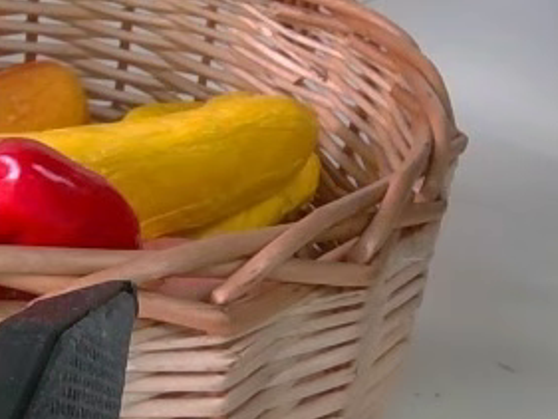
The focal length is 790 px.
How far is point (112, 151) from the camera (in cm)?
20.2
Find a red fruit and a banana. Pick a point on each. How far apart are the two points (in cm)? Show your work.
Red fruit: pixel (24, 195), depth ~ 12.8 cm
Banana: pixel (163, 161), depth ~ 20.9 cm
Gap in the image plane ~ 1.8 cm
Depth gap = 20.9 - 12.8 = 8.1 cm
Distance = sqrt(gap in the image plane**2 + depth gap**2) = sqrt(1.8**2 + 8.1**2) = 8.3 cm
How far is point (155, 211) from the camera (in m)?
0.207
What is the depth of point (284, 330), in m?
0.159
